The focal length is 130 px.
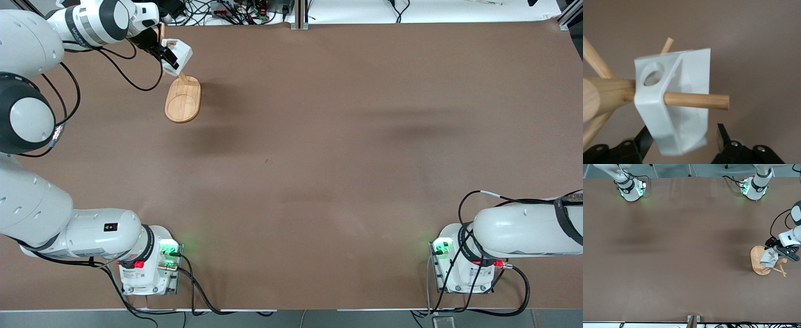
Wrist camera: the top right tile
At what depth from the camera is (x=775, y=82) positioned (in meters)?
0.394

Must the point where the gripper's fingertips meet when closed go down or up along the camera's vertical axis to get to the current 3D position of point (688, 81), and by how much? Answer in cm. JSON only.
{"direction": "up", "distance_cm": 6.4}

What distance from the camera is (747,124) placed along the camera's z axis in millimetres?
386

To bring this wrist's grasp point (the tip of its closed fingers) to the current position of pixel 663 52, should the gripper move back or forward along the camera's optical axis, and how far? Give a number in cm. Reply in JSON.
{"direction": "forward", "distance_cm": 3.0}

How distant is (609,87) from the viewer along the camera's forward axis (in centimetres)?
8.4

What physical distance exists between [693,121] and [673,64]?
0.199ft

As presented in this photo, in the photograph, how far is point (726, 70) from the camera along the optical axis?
37.7cm

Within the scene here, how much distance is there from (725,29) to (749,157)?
34.8 cm

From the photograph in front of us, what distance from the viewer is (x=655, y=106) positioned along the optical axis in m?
0.092

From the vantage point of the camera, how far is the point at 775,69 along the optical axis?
39.4 centimetres

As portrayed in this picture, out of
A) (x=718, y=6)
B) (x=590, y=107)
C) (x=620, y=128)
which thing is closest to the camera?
(x=590, y=107)

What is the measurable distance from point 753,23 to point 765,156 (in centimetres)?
39.1

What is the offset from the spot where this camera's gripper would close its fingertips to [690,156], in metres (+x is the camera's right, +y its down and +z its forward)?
(0.002, 0.142, 0.204)

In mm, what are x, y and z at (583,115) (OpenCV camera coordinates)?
(-58, 17, 69)

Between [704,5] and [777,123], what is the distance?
1.338 feet

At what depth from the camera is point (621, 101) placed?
0.311ft

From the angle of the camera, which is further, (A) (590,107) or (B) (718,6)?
(B) (718,6)

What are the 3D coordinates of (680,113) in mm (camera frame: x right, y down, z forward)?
(-11, 27, 118)

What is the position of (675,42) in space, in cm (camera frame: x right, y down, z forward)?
(-4.9, -11.1, 36.0)

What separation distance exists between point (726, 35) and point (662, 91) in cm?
33.8

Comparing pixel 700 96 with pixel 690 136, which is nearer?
pixel 700 96

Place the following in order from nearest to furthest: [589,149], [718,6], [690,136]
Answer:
1. [589,149]
2. [690,136]
3. [718,6]

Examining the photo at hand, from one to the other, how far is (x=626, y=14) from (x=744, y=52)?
13.48 inches

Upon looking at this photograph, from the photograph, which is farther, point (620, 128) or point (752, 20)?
point (752, 20)

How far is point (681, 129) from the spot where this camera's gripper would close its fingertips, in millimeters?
46

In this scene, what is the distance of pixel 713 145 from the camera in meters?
0.376

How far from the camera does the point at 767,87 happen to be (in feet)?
1.285
